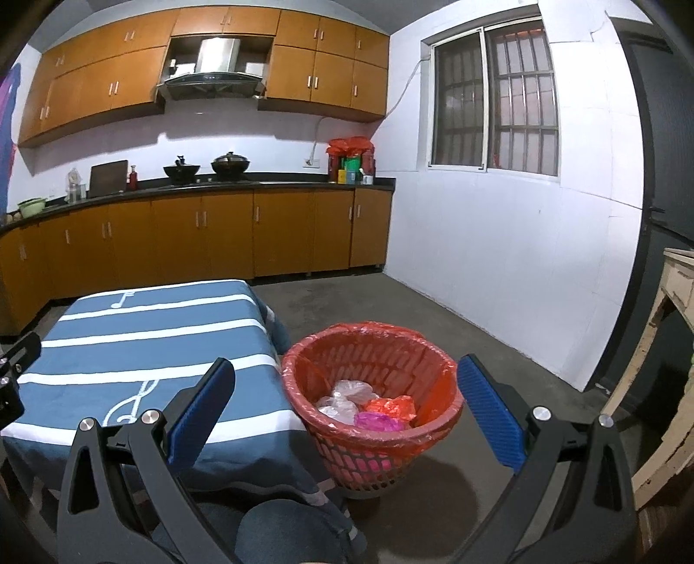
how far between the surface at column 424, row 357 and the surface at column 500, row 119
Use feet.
5.9 ft.
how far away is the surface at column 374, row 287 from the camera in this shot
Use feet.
6.9 ft.
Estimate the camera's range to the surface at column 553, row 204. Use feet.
3.3 ft.
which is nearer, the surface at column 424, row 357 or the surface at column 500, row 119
The surface at column 424, row 357.
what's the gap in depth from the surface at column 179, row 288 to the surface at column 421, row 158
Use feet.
4.2 ft.
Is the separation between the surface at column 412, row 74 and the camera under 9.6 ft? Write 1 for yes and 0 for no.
1
